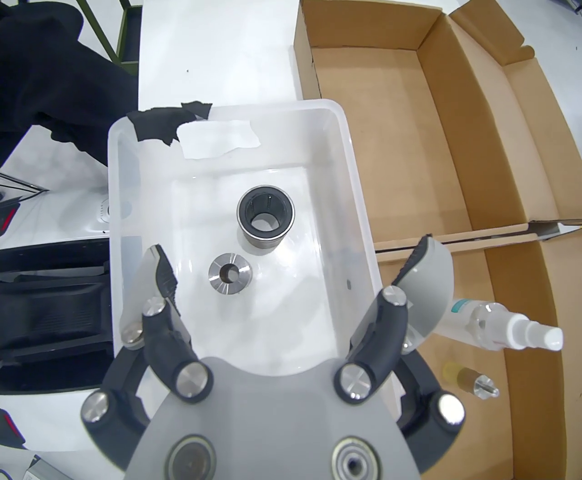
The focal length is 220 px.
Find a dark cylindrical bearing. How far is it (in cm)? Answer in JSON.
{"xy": [267, 202], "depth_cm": 21.9}
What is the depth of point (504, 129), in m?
0.24
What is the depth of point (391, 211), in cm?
27.3
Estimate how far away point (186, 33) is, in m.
0.31
